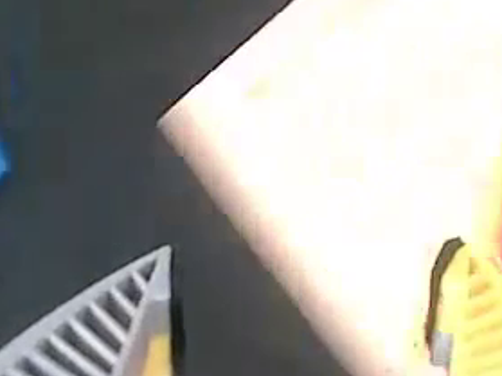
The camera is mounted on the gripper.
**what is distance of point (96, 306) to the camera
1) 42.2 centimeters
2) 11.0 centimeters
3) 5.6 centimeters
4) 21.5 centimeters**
2)

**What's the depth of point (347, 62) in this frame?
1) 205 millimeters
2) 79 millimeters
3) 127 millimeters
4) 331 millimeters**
1)

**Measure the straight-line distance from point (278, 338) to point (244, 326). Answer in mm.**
10 millimeters

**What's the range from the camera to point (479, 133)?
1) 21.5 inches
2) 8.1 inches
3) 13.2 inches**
2)

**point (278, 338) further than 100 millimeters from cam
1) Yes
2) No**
1)

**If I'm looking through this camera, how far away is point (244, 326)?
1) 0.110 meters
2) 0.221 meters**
2)

